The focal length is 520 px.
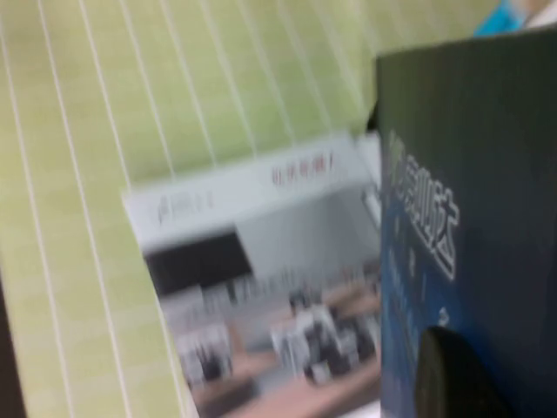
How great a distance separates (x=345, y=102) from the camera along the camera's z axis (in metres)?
0.457

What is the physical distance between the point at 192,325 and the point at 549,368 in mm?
327

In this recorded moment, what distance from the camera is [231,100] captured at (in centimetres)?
44.4

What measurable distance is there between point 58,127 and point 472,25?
37.7 cm

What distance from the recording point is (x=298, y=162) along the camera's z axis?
422 mm

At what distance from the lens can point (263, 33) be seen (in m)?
0.464

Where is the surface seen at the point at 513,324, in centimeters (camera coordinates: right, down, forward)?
(3.4, 1.5, 7.5)

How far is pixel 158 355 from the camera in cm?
39.4

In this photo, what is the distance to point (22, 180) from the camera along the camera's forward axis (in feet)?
1.346

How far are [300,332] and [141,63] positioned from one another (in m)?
0.256

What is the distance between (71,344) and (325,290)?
190mm

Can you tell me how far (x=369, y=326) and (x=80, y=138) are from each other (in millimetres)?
269

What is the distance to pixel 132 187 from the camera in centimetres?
41.5

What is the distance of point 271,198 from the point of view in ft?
1.342

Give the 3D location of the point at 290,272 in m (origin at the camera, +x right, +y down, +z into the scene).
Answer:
(0.014, 0.043, 0.395)

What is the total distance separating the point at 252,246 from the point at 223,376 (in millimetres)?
95

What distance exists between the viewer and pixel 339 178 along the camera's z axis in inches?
16.71

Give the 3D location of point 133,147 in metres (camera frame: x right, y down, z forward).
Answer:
(-0.111, -0.054, 0.424)
